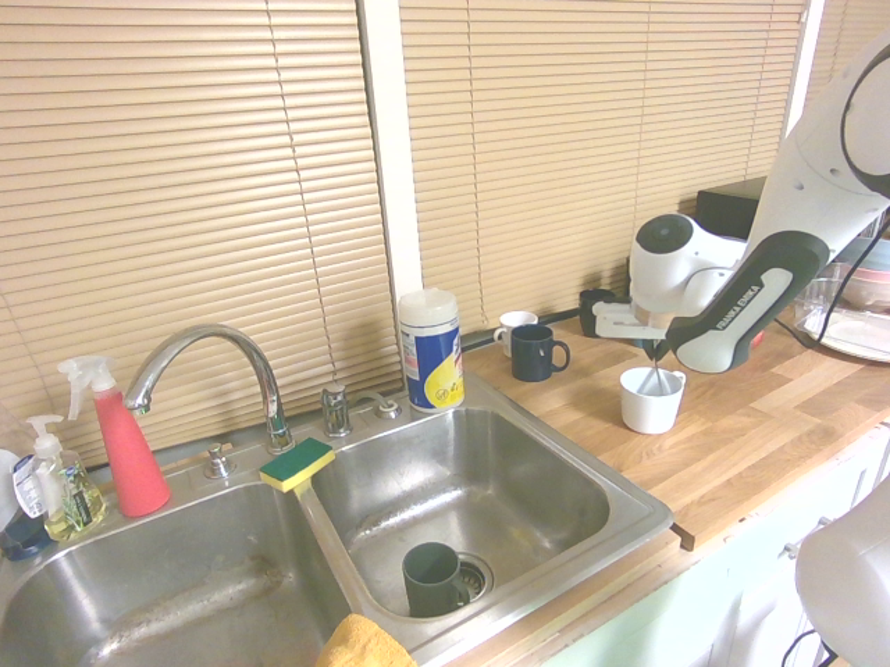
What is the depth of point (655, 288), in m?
0.745
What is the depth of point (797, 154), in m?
0.500
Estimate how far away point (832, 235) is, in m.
0.511
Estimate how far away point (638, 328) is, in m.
0.887
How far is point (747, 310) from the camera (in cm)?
59.8
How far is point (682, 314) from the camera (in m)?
0.698
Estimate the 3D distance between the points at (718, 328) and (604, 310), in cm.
25.2
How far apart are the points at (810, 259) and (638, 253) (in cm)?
22.4
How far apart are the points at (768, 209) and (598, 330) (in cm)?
39.7
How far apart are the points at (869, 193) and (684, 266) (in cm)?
24.3
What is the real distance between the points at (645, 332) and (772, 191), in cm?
38.3
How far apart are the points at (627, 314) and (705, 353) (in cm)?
20.3
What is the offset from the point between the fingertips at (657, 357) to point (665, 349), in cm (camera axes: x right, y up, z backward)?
-0.6, 1.6, 5.2
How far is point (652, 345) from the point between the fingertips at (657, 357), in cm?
6.6
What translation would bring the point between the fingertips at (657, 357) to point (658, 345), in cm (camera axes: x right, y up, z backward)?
-2.0, 2.4, 5.9
